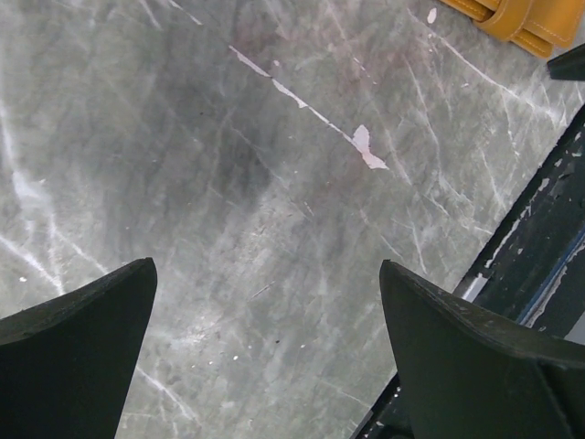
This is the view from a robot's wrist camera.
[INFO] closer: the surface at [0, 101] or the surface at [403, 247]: surface at [0, 101]
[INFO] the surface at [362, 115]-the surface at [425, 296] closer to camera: surface at [425, 296]
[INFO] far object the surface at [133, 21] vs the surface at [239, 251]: surface at [239, 251]
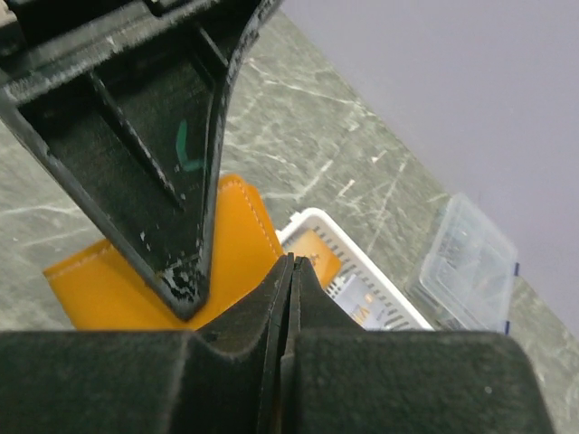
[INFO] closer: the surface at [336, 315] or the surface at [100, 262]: surface at [336, 315]
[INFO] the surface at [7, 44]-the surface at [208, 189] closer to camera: surface at [7, 44]
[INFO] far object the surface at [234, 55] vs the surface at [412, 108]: surface at [412, 108]
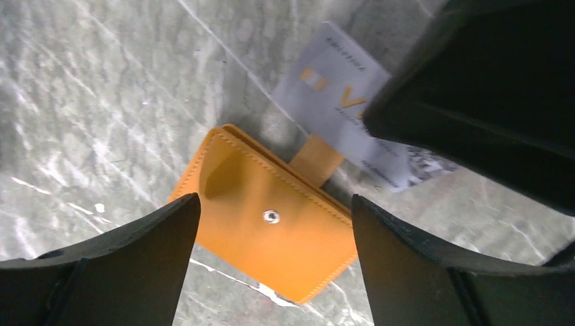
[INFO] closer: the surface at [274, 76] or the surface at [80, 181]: surface at [274, 76]
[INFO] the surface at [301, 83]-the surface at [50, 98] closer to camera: surface at [301, 83]
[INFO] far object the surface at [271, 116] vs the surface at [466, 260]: surface at [271, 116]
